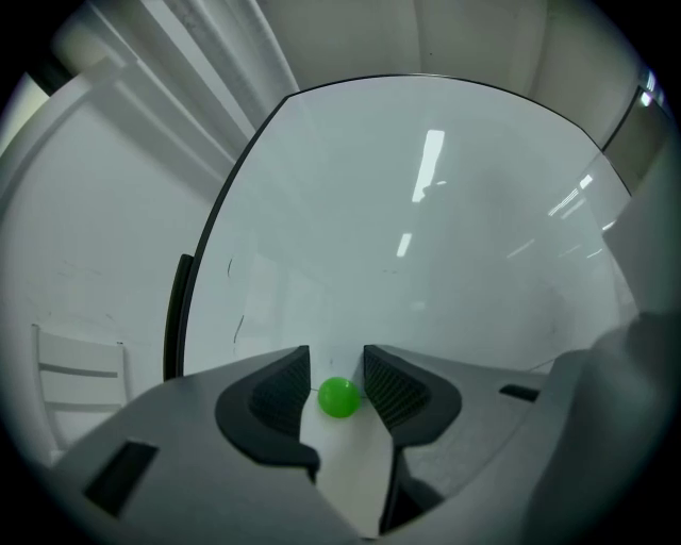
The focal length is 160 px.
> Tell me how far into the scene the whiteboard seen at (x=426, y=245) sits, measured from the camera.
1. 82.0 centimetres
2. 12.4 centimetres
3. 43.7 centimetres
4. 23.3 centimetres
2
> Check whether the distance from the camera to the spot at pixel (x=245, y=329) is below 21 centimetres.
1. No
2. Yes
2
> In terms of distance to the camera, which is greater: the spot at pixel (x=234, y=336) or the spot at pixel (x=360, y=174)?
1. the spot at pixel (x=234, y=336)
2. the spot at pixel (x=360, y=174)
2
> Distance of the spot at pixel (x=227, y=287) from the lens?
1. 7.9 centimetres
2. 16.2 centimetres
2
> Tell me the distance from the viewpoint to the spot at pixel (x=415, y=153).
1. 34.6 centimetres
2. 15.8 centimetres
2
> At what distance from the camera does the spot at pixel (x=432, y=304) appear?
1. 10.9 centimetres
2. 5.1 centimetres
1
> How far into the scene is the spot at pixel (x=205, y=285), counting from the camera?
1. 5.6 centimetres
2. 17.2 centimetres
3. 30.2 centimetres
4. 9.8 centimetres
2
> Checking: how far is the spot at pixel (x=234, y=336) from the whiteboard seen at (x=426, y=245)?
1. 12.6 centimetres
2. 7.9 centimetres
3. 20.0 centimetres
3
